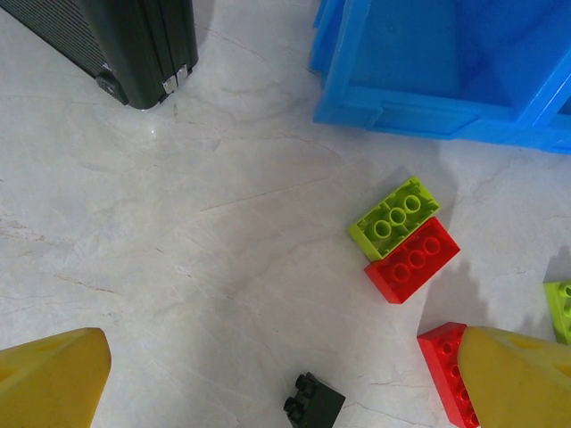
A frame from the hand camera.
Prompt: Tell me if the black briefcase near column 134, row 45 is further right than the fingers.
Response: Nope

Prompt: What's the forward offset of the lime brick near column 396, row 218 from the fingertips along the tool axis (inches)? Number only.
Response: 6.5

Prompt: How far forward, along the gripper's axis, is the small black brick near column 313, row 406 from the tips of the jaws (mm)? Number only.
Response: 70

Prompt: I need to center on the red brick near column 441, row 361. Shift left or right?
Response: right

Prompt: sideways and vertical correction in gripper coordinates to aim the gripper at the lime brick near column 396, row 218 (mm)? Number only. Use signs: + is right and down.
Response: [86, 44]

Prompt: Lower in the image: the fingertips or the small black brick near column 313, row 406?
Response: The small black brick near column 313, row 406

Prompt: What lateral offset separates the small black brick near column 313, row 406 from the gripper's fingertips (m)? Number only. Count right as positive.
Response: 0.019

